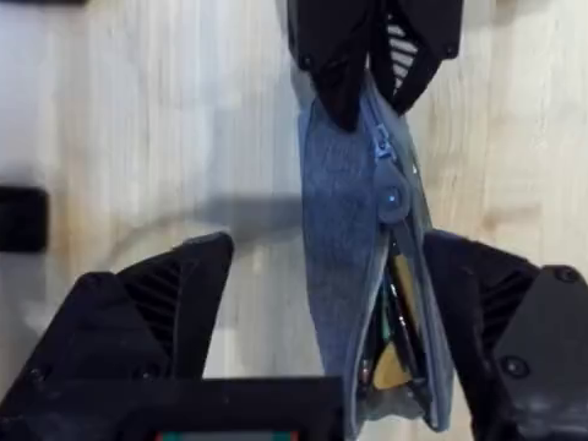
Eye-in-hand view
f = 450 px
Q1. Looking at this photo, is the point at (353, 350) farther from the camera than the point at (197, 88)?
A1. Nope.

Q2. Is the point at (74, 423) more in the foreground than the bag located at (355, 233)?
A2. Yep.

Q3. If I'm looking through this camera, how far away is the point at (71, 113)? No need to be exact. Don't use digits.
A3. Thirteen inches.

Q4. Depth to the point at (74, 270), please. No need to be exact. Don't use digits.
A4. Thirteen inches.

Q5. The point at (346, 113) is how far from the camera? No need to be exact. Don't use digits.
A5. Ten inches.

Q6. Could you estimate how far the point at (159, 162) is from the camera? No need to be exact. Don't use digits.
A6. Thirteen inches.

